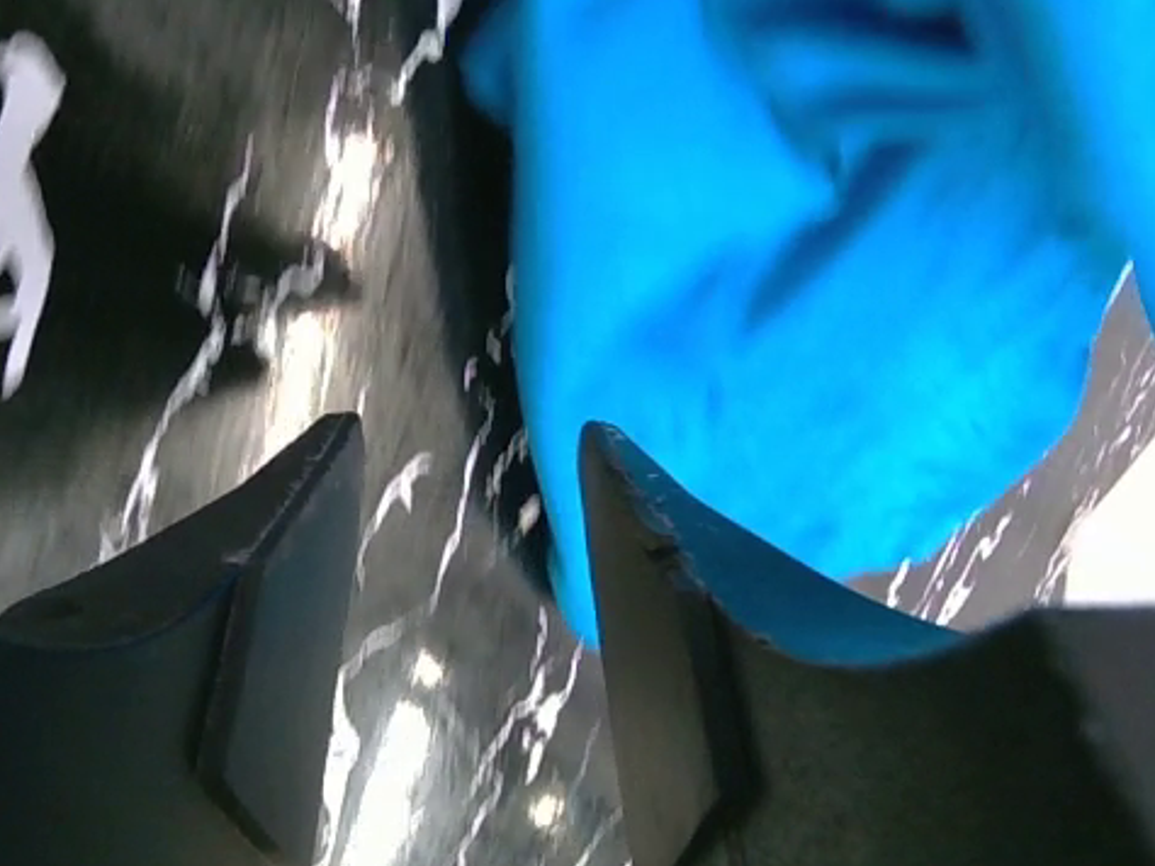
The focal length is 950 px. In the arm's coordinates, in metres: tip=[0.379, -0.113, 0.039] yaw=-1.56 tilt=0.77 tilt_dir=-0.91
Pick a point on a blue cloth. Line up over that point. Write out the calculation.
Blue cloth: at (859, 52)
Going straight down, the gripper lands at: (371, 379)
Gap right in the image ≈ 0.098 m
Gap up in the image ≈ 0.053 m
Image right, in the arm's axes = (cos(yaw), sin(yaw)) = (cos(-1.56), sin(-1.56)) = (0.011, -1.000)
Image up, in the arm's axes = (-sin(yaw), cos(yaw)) = (1.000, 0.011)
Move = gap right * image right + gap up * image up = 0.098 * (0.011, -1.000) + 0.053 * (1.000, 0.011) = (0.054, -0.097) m
New position = tip + move = (0.379, -0.113) + (0.054, -0.097) = (0.433, -0.210) m
Distance to move = sqrt(0.054^2 + (-0.097)^2) = 0.111 m
Lined up before moving (within 0.02 m)? 0.111 >= 0.02, so no
